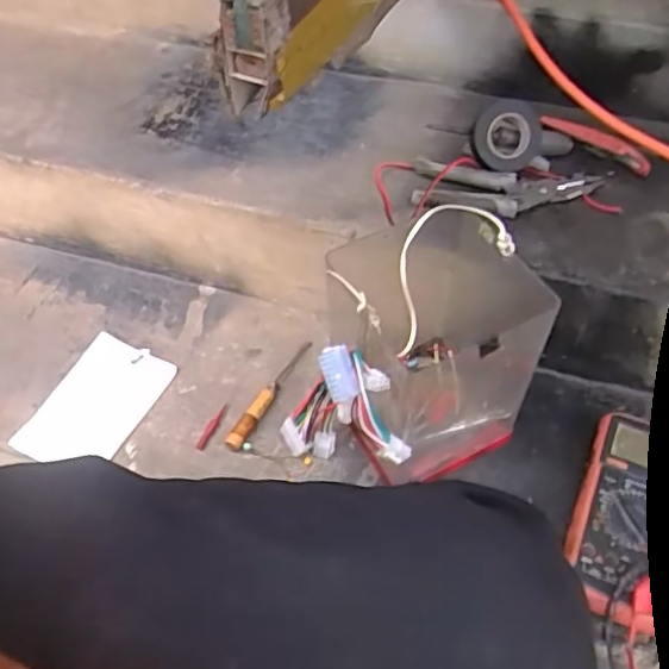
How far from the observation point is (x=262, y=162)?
70.5 cm

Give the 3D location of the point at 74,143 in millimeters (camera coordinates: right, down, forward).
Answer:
(-283, -208, 732)

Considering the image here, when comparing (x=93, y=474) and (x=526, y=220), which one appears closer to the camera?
(x=93, y=474)

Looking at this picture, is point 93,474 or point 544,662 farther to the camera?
point 93,474

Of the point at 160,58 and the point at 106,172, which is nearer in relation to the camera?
the point at 106,172

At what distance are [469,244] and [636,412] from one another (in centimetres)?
23.5

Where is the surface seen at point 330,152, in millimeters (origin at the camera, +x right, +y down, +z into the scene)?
(-4, -192, 712)

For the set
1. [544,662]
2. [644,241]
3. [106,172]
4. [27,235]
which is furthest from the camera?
[27,235]

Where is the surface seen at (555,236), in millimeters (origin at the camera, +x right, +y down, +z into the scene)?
(206, -92, 629)

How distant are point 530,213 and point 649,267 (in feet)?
0.39

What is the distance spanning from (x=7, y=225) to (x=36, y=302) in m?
0.12

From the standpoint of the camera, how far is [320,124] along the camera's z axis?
0.75 metres

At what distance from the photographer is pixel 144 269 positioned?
2.589 feet

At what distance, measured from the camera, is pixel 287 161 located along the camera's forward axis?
70.6cm

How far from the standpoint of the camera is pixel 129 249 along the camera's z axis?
2.542 feet

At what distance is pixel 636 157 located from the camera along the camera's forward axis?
2.154 ft

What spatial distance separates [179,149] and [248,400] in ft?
0.92

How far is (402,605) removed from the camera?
0.25 metres

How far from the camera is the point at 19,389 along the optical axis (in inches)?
27.10

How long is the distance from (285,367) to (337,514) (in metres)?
0.41

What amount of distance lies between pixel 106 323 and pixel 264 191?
235mm

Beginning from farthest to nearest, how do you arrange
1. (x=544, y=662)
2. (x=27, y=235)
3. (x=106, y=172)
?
(x=27, y=235) → (x=106, y=172) → (x=544, y=662)

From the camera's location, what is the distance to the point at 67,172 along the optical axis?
70.7 cm
